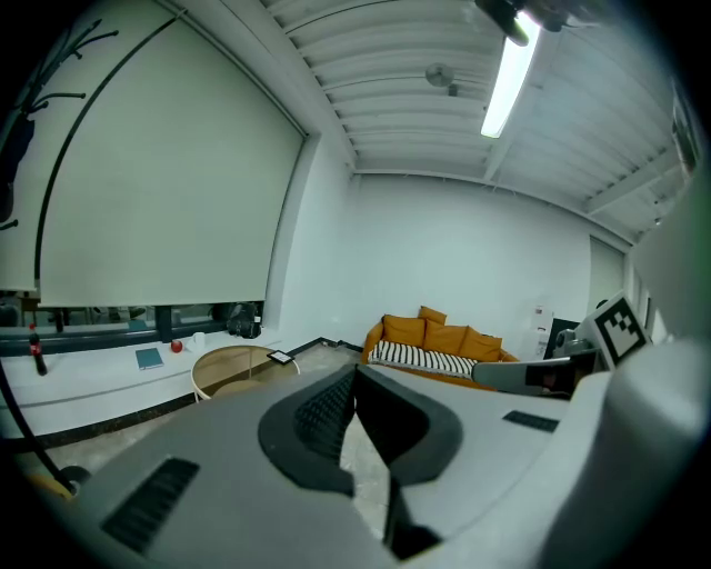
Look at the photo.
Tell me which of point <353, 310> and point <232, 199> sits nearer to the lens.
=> point <232, 199>
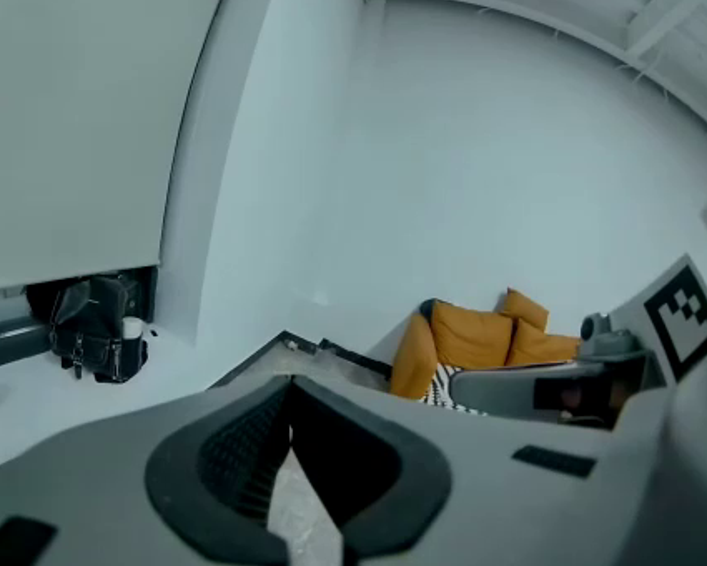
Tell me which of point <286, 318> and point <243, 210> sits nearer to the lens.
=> point <243, 210>
